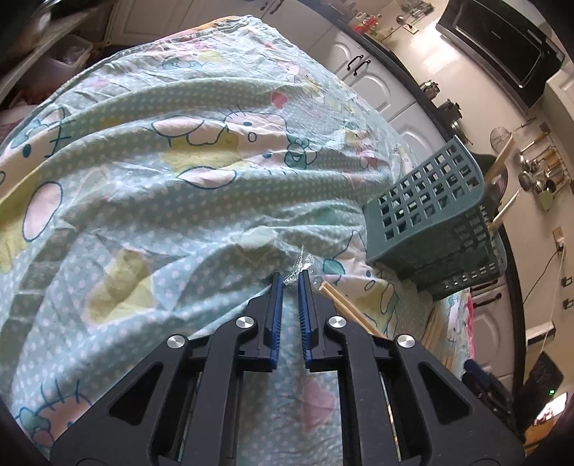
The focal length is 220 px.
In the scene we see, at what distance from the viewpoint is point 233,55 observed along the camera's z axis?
206 millimetres

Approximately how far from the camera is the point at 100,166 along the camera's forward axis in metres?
0.081

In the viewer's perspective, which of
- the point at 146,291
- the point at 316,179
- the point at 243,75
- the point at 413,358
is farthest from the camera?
the point at 243,75

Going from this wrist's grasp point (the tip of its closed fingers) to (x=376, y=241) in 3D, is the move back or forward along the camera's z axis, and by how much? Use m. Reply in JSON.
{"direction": "forward", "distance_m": 0.054}

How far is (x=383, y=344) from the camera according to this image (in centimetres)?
6.8

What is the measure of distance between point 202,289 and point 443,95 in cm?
162.4

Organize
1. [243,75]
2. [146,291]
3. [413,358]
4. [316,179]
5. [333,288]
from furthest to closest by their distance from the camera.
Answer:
[243,75]
[316,179]
[333,288]
[146,291]
[413,358]

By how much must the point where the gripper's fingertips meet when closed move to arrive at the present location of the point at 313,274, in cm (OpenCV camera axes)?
(1.7, -0.6, 0.4)

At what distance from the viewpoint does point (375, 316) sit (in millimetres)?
157

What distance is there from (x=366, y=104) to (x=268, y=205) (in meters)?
0.467

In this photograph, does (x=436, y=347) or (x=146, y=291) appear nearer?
(x=146, y=291)

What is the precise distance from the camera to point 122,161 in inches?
3.56

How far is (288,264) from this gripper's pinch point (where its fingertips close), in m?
0.014

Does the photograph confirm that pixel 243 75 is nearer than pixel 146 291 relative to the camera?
No

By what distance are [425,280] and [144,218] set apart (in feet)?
0.882

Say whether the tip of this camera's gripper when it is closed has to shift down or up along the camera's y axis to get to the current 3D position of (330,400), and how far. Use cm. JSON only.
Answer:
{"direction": "down", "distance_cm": 7.0}

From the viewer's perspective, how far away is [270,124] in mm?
179

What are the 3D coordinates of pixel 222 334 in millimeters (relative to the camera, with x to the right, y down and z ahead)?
(-22, 37, 69)

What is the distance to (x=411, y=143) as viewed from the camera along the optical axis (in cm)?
73.7

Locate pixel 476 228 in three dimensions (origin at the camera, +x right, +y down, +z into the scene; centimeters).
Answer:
(15.2, 0.0, 12.9)

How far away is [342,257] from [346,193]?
69 mm

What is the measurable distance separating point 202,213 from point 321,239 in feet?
0.271

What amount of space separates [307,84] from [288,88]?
79 millimetres

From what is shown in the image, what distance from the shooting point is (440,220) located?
132mm

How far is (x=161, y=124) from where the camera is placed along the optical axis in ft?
0.363

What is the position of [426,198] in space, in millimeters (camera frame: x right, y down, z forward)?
(115, -25, 156)

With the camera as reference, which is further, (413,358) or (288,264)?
(288,264)
